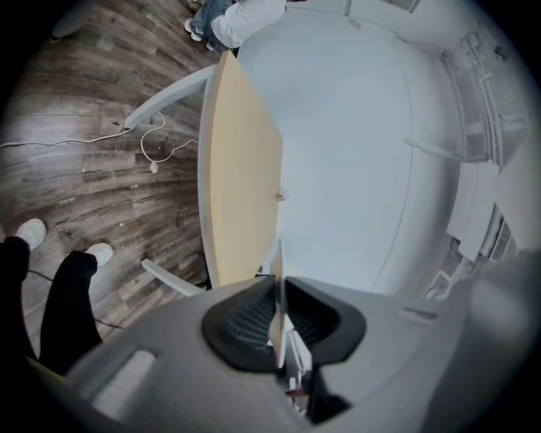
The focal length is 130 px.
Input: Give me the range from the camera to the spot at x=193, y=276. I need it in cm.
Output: ~124.3 centimeters
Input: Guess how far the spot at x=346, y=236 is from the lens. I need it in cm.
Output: ~125.6 centimeters
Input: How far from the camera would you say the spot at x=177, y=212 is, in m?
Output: ~1.007 meters
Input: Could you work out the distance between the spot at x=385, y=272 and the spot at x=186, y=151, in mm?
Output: ~2620 millimeters
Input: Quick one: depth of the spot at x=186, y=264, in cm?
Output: ~113.7 centimeters
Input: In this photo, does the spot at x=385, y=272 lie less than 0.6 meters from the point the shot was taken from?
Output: No
